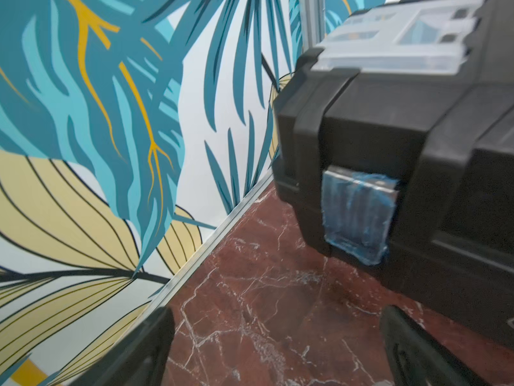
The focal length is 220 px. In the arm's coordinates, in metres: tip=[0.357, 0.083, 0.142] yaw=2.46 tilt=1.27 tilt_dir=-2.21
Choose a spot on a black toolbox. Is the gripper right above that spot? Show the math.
Black toolbox: at (479, 135)
Where the gripper would land: (298, 369)
Gap right in the picture ≈ 0.091 m
Gap up in the picture ≈ 0.045 m
Picture right, in the arm's axes = (cos(yaw), sin(yaw)) = (cos(2.46), sin(2.46)) = (-0.777, 0.630)
Picture up, in the arm's axes = (-sin(yaw), cos(yaw)) = (-0.630, -0.777)
Move = gap right · picture right + gap up · picture up = 0.091 · (-0.777, 0.630) + 0.045 · (-0.630, -0.777) = (-0.099, 0.022) m
Target = tip + move = (0.357, 0.083) + (-0.099, 0.022) = (0.258, 0.105) m
Length of the move = √((-0.099)² + 0.022²) = 0.101 m
Lined up (within 0.02 m)? 0.101 ≥ 0.02, so no
